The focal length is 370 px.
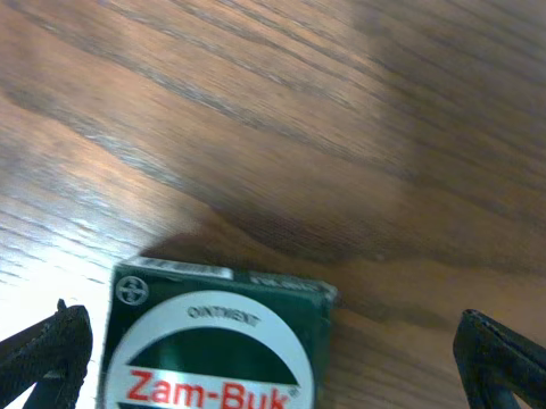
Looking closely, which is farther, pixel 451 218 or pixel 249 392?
pixel 451 218

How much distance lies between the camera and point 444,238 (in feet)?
0.441

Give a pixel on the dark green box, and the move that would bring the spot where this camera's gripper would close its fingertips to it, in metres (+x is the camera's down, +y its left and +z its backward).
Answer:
(215,348), offset (0.004, 0.015, -0.004)

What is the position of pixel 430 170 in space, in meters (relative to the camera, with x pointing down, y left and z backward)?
(-0.012, -0.058, -0.134)

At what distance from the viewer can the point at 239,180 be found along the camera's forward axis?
0.127 m

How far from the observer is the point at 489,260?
136 mm

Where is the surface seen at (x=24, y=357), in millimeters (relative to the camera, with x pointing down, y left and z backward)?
(30, 48, -71)

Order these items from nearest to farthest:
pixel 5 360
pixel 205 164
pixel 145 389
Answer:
pixel 5 360, pixel 145 389, pixel 205 164

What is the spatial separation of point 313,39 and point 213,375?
0.114 m

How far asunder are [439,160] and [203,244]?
0.090 meters

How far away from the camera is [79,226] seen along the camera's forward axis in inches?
4.76

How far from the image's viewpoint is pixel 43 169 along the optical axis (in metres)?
0.120

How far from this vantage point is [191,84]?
12.6 cm

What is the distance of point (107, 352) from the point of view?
97 millimetres

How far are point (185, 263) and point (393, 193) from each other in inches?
3.02

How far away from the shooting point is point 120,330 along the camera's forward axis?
0.098 meters

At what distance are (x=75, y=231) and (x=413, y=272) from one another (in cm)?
11.7

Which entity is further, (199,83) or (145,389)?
(199,83)
